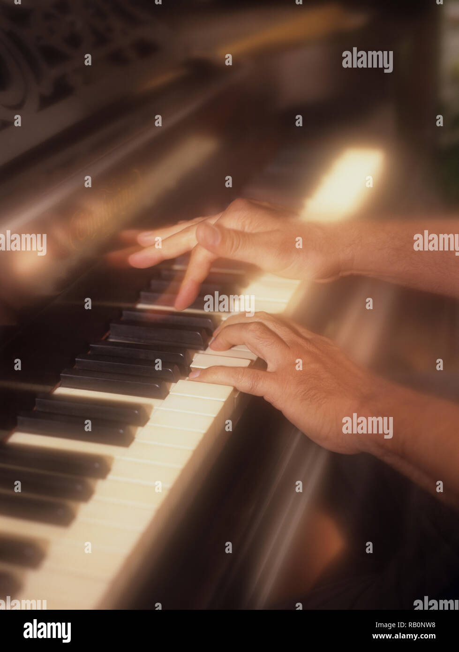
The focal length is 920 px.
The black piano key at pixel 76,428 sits 65.0 cm from the camera.
